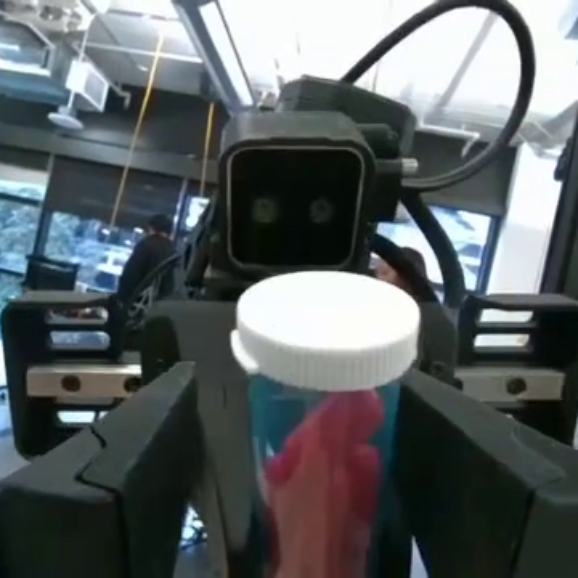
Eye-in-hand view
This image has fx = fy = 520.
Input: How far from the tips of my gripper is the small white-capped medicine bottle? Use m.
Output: That's about 0.041 m.
